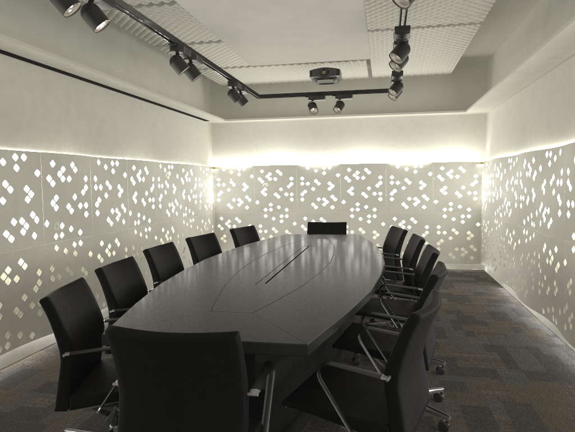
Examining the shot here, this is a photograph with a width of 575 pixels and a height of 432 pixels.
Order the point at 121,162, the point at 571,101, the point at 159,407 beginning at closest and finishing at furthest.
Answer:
the point at 159,407 < the point at 571,101 < the point at 121,162

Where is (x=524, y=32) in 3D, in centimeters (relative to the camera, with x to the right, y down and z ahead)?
(221, -170, 464)

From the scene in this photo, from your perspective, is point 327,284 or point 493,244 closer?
point 327,284

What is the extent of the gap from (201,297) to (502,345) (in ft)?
7.80

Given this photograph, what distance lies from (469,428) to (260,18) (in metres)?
2.48

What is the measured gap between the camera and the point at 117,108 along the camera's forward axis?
15.1 feet

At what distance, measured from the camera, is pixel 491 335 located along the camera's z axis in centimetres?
379

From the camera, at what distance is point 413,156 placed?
6.59m

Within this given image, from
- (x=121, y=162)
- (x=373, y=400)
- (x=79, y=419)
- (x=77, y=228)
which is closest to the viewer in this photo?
(x=373, y=400)

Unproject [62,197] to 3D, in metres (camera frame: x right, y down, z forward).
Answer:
(-1.68, -0.14, 3.72)

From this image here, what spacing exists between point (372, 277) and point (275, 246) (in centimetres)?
145

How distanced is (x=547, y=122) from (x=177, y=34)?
10.5 feet

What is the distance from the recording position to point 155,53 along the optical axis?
17.6 feet

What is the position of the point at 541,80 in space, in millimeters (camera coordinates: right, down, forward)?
(2110, -1126, 4135)

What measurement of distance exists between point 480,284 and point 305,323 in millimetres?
4329

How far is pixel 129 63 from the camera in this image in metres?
4.83

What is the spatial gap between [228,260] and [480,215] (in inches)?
163

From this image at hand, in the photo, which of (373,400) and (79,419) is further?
(79,419)

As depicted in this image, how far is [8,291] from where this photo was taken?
3.19 m

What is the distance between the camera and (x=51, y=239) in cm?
363

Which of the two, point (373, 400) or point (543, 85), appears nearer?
point (373, 400)

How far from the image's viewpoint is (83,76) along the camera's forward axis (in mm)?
3903

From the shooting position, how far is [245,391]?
4.88 feet
